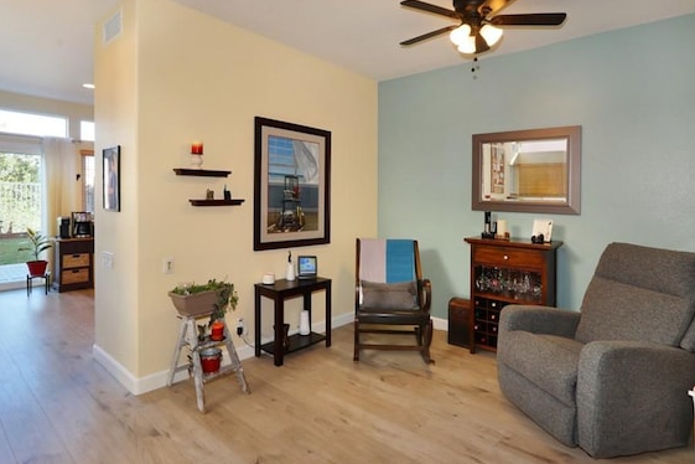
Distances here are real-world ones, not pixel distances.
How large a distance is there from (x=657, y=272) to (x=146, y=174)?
132 inches

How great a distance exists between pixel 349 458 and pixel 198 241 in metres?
1.90

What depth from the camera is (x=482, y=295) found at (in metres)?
3.75

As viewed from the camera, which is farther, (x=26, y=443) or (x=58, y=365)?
(x=58, y=365)

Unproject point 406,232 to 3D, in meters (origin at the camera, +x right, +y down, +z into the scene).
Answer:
(0.67, 0.01, 4.71)

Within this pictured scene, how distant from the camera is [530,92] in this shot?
386 centimetres

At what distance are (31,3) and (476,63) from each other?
3.72 m

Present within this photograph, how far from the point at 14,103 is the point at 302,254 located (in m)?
4.87

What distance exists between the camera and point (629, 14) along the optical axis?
3153mm

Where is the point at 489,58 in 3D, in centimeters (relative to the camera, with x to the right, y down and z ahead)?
(136, -165, 406)

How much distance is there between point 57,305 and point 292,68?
4.17m

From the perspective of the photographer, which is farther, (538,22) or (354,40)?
(354,40)

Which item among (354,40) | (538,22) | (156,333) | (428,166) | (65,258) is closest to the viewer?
(538,22)

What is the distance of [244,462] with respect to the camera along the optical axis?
213 cm

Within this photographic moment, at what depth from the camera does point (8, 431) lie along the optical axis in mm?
2320

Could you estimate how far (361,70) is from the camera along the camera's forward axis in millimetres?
4459

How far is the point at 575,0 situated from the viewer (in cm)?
295

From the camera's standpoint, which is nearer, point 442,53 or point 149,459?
point 149,459

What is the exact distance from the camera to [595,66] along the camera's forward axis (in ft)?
11.6

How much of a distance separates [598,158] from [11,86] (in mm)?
6745

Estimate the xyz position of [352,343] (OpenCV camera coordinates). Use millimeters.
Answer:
(45, 1072, 3994)

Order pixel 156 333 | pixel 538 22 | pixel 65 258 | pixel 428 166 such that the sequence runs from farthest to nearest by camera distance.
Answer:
1. pixel 65 258
2. pixel 428 166
3. pixel 156 333
4. pixel 538 22

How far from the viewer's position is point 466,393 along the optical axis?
2977 millimetres
